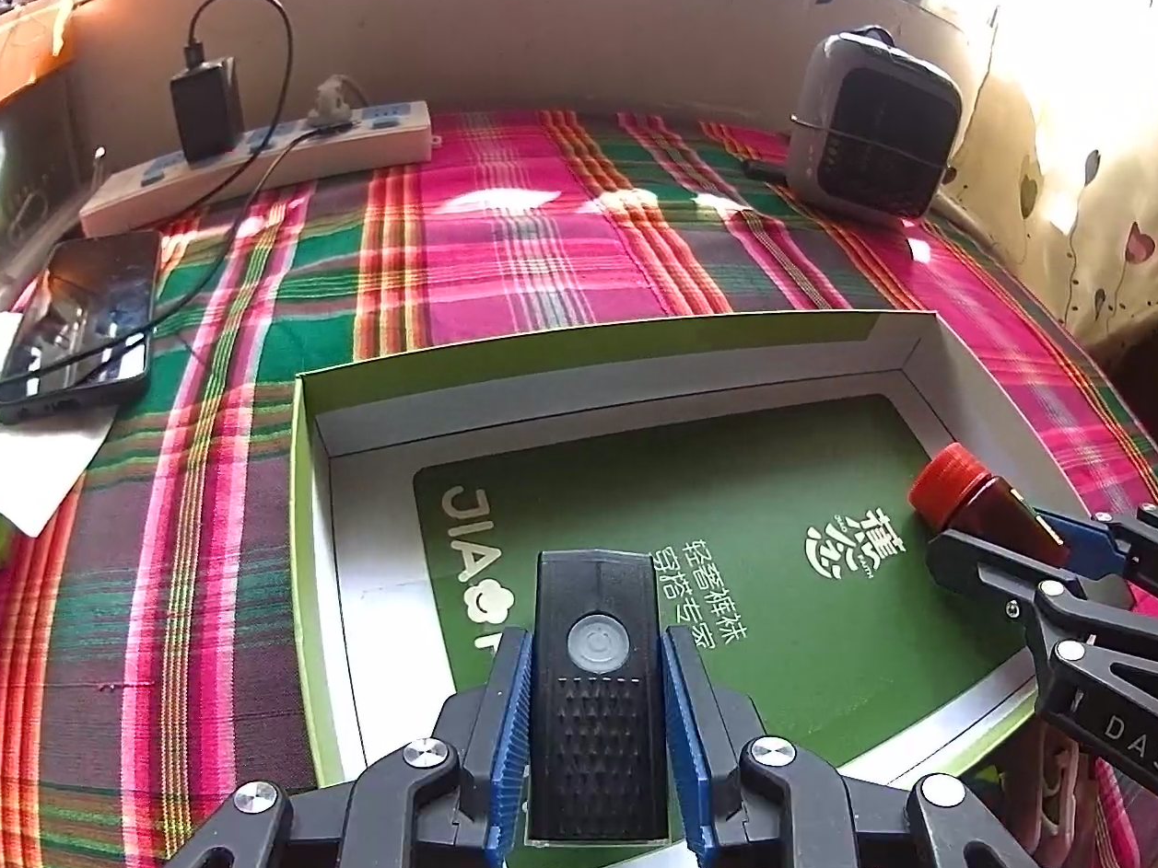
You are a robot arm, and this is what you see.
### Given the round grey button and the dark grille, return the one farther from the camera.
dark grille

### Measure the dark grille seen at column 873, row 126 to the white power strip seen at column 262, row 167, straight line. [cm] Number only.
39.4

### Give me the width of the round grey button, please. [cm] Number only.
1.3

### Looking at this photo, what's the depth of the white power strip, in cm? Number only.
26.9

